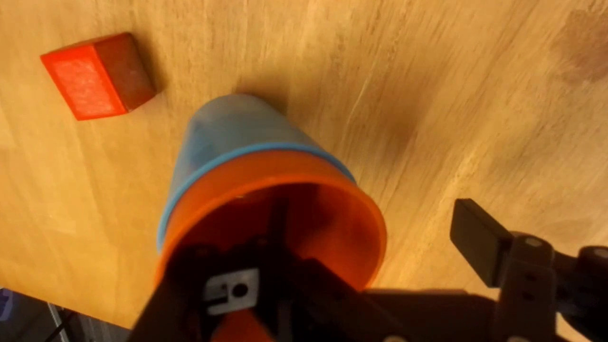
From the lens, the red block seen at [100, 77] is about 17.4 cm away.
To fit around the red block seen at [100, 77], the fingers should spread 4.4 cm.
